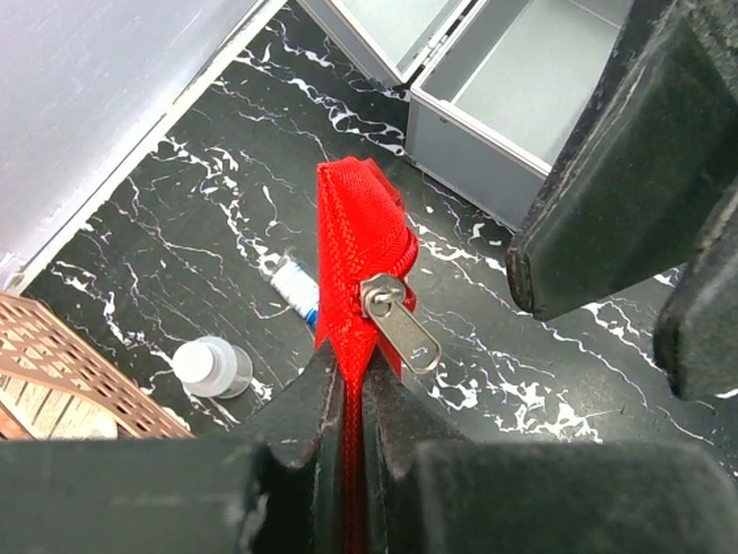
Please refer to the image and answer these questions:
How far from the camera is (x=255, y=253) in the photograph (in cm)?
48.0

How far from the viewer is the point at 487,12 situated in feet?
1.395

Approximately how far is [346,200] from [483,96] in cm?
45.0

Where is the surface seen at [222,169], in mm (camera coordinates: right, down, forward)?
(-142, -105, 501)

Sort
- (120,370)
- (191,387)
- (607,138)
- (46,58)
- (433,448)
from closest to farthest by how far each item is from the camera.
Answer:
(433,448)
(607,138)
(191,387)
(46,58)
(120,370)

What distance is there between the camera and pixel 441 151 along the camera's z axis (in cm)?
43.6

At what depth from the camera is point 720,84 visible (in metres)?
0.093

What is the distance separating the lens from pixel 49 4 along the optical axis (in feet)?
1.227

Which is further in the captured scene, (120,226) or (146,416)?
(120,226)

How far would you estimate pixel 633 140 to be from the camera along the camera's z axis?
0.295 feet

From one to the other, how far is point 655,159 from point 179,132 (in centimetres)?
49.8

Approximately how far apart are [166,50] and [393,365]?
0.479m

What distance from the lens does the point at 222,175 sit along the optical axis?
499 millimetres

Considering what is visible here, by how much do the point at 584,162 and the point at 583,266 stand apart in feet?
0.061

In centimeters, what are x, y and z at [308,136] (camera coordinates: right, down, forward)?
(-5.9, -13.8, 50.7)

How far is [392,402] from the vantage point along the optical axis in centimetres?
9.4

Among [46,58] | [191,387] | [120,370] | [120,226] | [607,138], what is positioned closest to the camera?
[607,138]

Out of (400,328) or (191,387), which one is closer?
(400,328)

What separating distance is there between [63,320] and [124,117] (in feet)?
0.659

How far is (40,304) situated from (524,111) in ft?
1.620

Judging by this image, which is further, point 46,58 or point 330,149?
point 330,149

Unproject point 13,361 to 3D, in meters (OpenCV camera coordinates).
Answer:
(-0.228, 0.054, 0.323)

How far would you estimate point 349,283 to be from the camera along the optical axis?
105 millimetres
